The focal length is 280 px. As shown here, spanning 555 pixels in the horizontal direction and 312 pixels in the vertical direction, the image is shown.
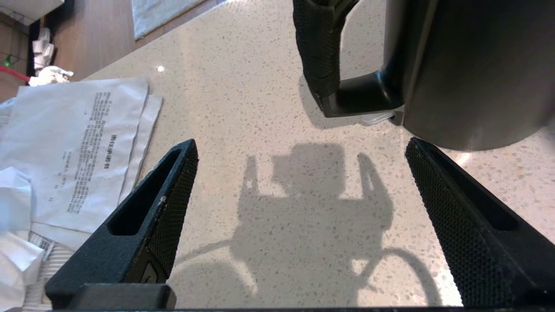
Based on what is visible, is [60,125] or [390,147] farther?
[60,125]

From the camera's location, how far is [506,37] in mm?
126

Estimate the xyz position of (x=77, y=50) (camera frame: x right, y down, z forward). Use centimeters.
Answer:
(-148.8, -80.4, 205.7)

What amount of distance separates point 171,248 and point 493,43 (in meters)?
0.166

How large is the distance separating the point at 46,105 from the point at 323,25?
53.2 centimetres

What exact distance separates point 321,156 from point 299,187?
3.8 cm

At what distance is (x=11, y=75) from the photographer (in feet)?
6.469

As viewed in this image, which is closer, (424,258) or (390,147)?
(424,258)

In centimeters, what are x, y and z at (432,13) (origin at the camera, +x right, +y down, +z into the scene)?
(7.7, -7.1, 13.5)

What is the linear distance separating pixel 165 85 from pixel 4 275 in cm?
34.0

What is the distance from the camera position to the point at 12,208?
1.319 feet

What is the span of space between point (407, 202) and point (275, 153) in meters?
0.136

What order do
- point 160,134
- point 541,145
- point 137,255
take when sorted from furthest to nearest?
point 160,134 > point 541,145 > point 137,255

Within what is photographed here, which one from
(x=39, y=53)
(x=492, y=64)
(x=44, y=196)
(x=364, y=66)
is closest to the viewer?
(x=492, y=64)

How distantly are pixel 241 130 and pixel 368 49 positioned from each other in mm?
161

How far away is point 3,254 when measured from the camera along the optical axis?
39.2cm

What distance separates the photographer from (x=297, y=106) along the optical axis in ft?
0.990

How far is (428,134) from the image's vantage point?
233mm

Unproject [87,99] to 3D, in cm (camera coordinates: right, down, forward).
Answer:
(-29.4, -9.2, 42.8)

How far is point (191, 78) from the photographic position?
36.8 centimetres

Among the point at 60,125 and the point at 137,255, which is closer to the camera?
the point at 137,255

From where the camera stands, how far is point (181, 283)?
297mm

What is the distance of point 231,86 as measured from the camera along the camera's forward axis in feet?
1.118
